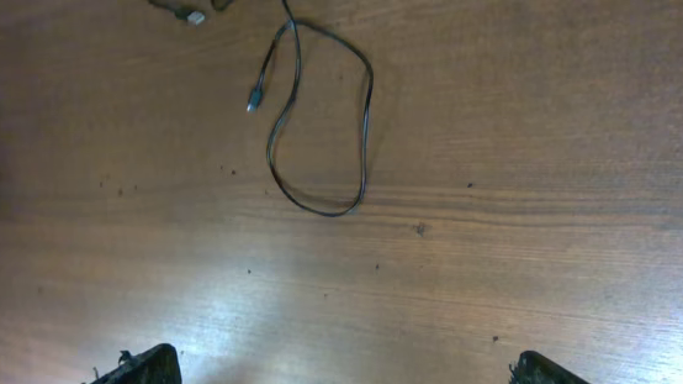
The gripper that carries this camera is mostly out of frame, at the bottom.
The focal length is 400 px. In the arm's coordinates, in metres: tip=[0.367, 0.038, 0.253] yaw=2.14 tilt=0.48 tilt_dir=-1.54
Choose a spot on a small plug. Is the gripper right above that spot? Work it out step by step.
Small plug: pixel (257, 94)
Spot straight below the gripper: (480, 209)
Error right in the picture ≈ -0.217 m
Error up in the picture ≈ 0.099 m
Picture right, in the arm's axes = (cos(yaw), sin(yaw)) = (cos(2.14), sin(2.14)) = (-0.539, 0.842)
Picture up, in the arm's axes = (-sin(yaw), cos(yaw)) = (-0.842, -0.539)
Move = error right × picture right + error up × picture up = -0.217 × (-0.539, 0.842) + 0.099 × (-0.842, -0.539) = (0.034, -0.236) m
Goal = tip + move = (0.367, 0.038) + (0.034, -0.236) = (0.401, -0.198) m
Distance to move = √(0.034² + (-0.236)²) = 0.238 m
Lined up (within 0.02 m)? 0.238 ≥ 0.02, so no
